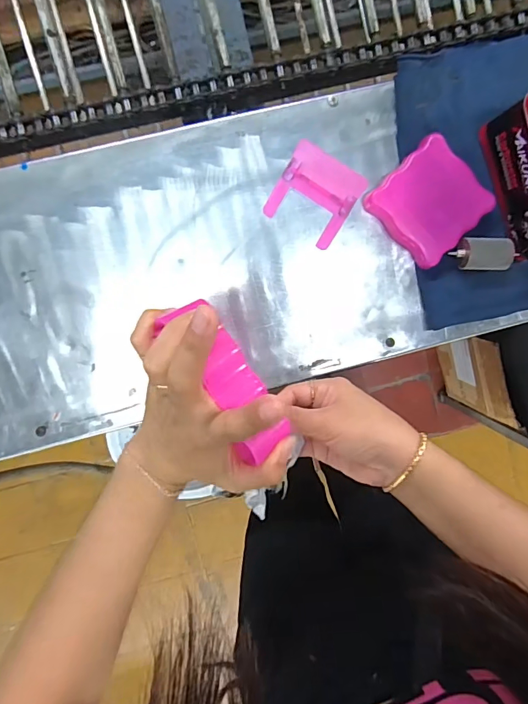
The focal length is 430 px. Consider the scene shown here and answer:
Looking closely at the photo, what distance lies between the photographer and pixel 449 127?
0.456 meters

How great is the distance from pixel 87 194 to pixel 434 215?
0.373 metres

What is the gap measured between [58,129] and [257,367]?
0.337 m

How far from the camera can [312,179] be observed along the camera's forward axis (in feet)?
1.517

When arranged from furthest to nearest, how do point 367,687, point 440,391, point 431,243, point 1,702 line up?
1. point 440,391
2. point 431,243
3. point 367,687
4. point 1,702

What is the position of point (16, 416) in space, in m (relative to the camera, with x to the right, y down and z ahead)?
(-0.267, 0.069, 0.487)

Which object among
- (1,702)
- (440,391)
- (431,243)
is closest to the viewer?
(1,702)

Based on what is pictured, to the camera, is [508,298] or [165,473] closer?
[165,473]

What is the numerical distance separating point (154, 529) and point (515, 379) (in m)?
0.748

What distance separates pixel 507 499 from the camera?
1.043 feet

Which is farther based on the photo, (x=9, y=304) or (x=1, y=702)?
(x=9, y=304)

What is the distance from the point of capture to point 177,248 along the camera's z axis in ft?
1.563

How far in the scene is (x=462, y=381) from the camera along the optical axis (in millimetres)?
1037

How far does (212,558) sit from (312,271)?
1121 mm

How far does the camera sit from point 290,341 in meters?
0.490

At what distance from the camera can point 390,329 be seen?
0.495 m

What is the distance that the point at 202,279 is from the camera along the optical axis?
19.02 inches

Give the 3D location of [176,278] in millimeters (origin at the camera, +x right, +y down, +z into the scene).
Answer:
(-96, -83, 484)

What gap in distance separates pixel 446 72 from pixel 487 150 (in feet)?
0.310

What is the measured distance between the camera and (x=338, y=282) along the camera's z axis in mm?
486

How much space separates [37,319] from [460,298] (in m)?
0.467

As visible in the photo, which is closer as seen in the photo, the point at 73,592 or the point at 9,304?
the point at 73,592

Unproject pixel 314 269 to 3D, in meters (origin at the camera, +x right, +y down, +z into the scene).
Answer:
(0.058, -0.093, 0.481)
